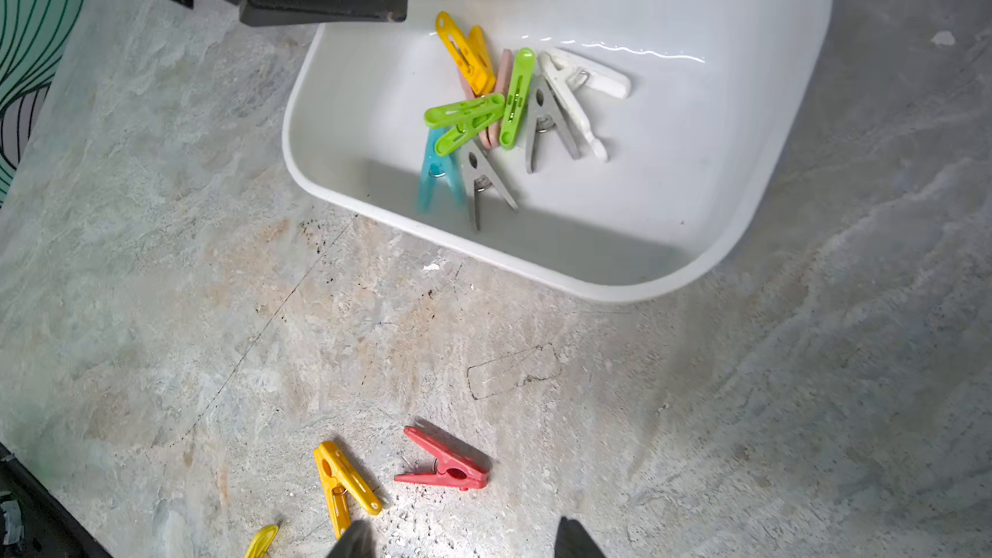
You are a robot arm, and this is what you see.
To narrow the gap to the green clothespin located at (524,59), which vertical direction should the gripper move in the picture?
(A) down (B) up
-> (B)
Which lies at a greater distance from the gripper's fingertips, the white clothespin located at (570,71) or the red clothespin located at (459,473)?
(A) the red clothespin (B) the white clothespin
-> (B)
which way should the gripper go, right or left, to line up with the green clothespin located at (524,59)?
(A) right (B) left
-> (A)
